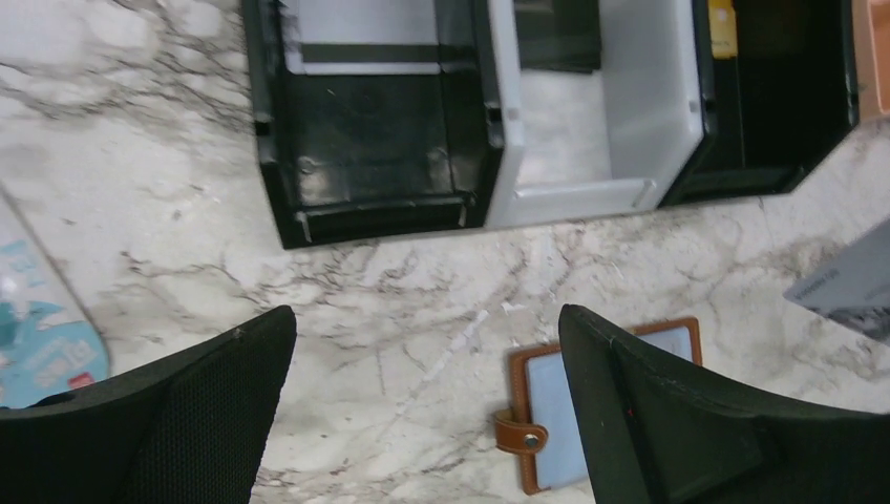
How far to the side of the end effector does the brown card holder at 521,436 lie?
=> 2.1 inches right.
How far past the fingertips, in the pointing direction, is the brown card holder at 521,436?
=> 0.7 inches.
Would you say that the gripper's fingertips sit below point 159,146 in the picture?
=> Yes.
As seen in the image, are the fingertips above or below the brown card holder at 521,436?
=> Above.
